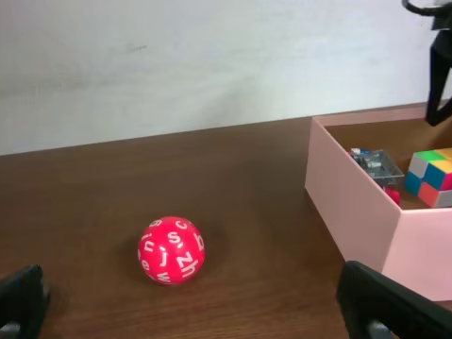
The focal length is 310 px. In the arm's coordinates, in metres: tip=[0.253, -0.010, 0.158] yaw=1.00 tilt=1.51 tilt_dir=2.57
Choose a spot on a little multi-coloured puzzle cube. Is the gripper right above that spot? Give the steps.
Little multi-coloured puzzle cube: pixel (446, 175)
Spot straight below the gripper: below the image
Offset right in the image ≈ 0.272 m
Offset up in the image ≈ 0.226 m
Image right, in the arm's axes = (cos(yaw), sin(yaw)) = (cos(1.00), sin(1.00)) = (0.540, 0.841)
Image up, in the arm's axes = (-sin(yaw), cos(yaw)) = (-0.841, 0.540)
Move = offset right · image right + offset up · image up = 0.272 · (0.540, 0.841) + 0.226 · (-0.841, 0.540) = (-0.043, 0.351) m
Goal = tip + move = (0.253, -0.010) + (-0.043, 0.351) = (0.210, 0.341) m
Length of the move = √((-0.043)² + 0.351²) = 0.354 m
Lined up (within 0.02 m)? 0.354 ≥ 0.02, so no
